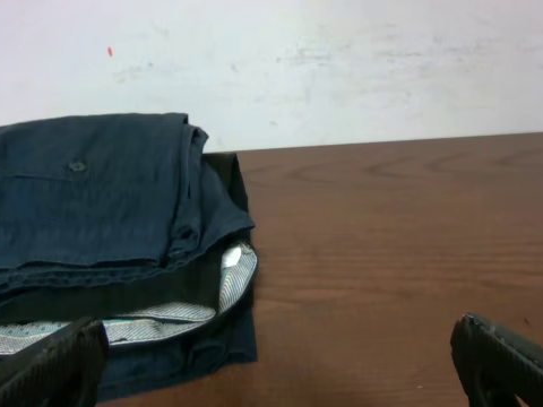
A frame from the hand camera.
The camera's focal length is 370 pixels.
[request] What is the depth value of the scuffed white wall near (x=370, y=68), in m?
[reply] 0.544 m
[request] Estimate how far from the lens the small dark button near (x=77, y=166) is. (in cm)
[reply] 32.5 cm
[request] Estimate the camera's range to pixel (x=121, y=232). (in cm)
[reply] 28.1 cm
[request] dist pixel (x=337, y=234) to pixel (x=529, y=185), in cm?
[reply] 27.5 cm
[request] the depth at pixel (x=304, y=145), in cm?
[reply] 60.6 cm
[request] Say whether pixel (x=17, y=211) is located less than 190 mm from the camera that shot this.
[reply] Nope
